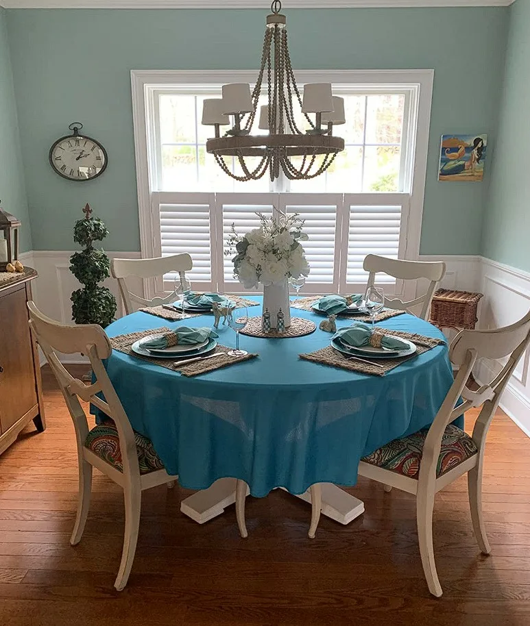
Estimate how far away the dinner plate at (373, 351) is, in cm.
188.1
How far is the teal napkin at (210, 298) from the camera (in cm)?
262.5
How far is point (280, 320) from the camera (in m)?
2.21
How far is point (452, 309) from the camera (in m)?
3.51
